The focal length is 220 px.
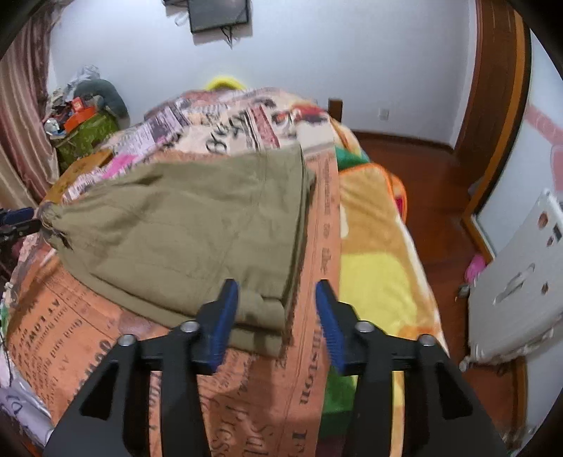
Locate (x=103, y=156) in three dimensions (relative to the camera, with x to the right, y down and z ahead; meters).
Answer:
(-0.754, -0.340, 0.693)

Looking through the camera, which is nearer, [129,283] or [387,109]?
[129,283]

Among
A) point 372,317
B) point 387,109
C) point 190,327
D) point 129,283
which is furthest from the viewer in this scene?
point 387,109

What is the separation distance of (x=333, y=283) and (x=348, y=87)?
1.649 m

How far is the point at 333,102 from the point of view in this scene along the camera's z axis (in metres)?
0.861

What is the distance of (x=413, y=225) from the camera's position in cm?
98.5

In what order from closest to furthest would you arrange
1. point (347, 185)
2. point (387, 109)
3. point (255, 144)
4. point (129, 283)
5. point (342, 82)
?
point (129, 283) < point (347, 185) < point (255, 144) < point (342, 82) < point (387, 109)

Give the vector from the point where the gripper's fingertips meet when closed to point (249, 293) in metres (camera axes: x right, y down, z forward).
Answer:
(-0.022, 0.012, 0.045)

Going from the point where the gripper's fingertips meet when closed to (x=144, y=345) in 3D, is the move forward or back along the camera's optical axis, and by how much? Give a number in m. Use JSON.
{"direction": "back", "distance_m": 0.062}

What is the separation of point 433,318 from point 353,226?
6.98 inches

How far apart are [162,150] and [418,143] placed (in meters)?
2.097

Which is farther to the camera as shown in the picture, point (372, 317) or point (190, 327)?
point (372, 317)

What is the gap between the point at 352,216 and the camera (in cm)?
30.9

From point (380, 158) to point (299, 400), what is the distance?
1652 millimetres

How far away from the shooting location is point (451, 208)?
1055 mm

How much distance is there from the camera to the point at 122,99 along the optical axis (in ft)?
3.978

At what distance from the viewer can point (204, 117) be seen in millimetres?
622

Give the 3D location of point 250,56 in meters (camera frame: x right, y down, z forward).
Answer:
(-0.169, -1.230, 1.130)

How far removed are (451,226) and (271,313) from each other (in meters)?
1.304

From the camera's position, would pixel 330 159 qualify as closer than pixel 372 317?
No

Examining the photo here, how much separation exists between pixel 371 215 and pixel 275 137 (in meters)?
0.309

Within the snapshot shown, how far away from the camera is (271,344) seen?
0.519 feet

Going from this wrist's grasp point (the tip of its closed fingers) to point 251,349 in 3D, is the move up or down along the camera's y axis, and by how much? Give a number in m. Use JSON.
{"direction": "down", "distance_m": 0.056}

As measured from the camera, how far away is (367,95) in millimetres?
1330

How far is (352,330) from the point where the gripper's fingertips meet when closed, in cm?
6.0

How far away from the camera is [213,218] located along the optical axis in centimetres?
25.5

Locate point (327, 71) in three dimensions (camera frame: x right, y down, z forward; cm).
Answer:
(37.9, -117.2, 120.8)
